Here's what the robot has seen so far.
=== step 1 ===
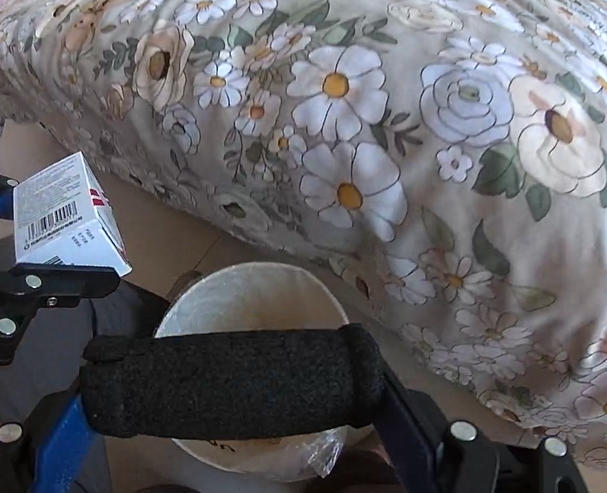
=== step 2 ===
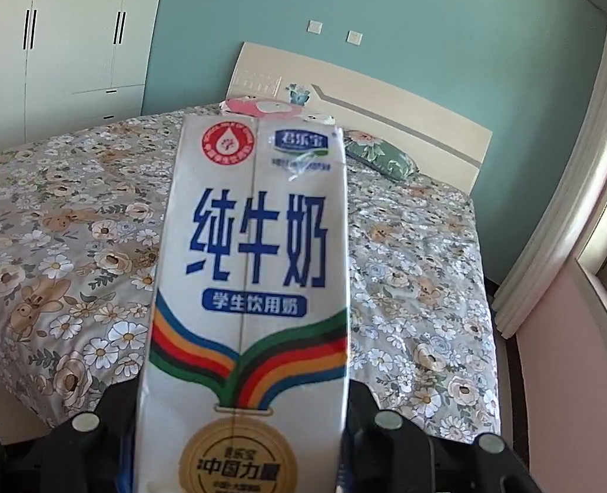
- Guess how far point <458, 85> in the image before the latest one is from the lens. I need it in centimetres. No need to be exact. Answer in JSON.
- {"result_cm": 21}
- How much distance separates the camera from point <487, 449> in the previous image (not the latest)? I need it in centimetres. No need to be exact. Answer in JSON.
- {"result_cm": 7}
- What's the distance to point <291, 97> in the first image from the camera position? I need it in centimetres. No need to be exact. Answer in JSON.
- {"result_cm": 24}
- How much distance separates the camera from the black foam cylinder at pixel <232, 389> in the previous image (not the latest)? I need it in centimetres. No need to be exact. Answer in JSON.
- {"result_cm": 9}
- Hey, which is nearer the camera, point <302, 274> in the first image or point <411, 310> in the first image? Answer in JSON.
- {"result": "point <411, 310> in the first image"}
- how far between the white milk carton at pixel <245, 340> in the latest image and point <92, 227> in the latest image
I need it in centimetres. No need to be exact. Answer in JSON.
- {"result_cm": 89}
